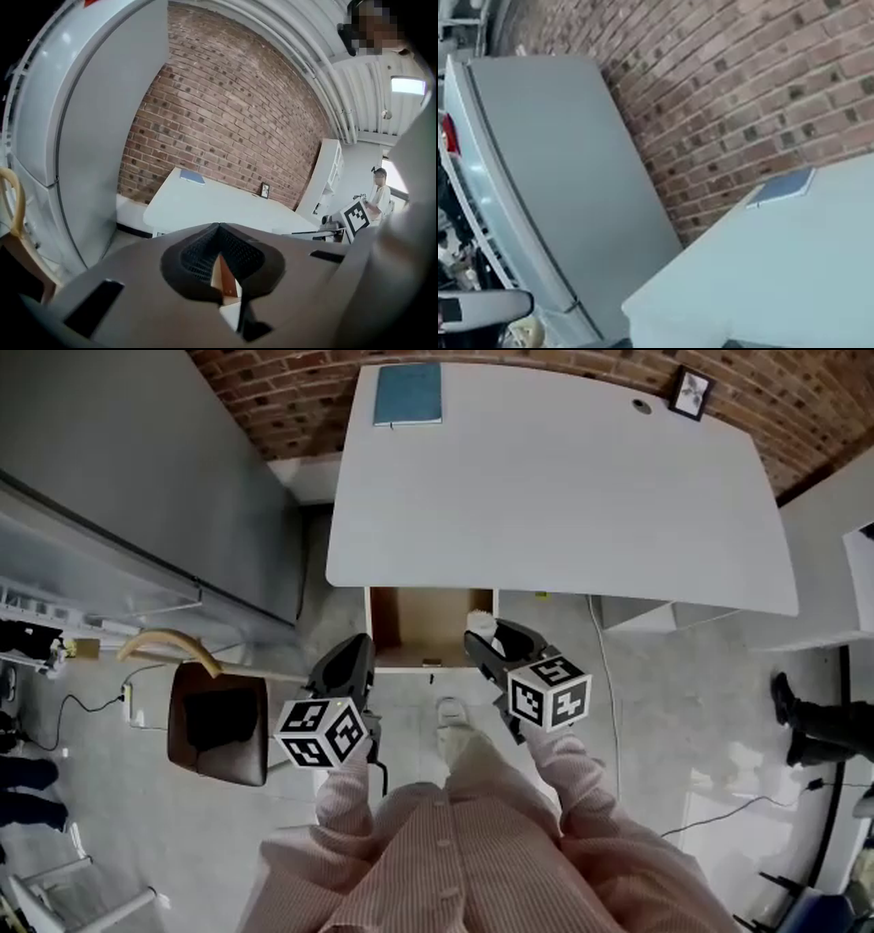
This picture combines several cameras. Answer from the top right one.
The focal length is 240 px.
<question>Under 30cm from the camera, the spot at x=755, y=318? Answer yes or no.</question>
<answer>Yes</answer>
<question>What is the distance between the spot at x=755, y=318 and the spot at x=510, y=34, measured point to point? I need it in cm.</question>
<answer>Around 218.3cm, point to point.</answer>
<question>Given the spot at x=814, y=87 and the spot at x=545, y=111, return the one farther from the camera.</question>
<answer>Looks like the spot at x=545, y=111.</answer>
